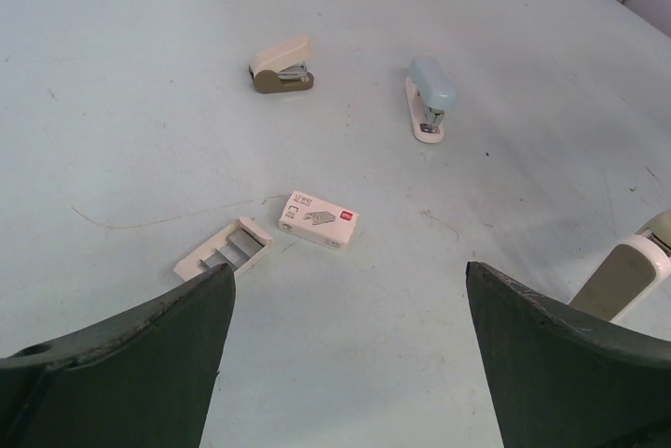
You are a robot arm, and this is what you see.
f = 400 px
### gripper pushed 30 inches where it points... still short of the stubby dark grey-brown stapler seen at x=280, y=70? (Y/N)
N

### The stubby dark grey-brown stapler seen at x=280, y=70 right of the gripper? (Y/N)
N

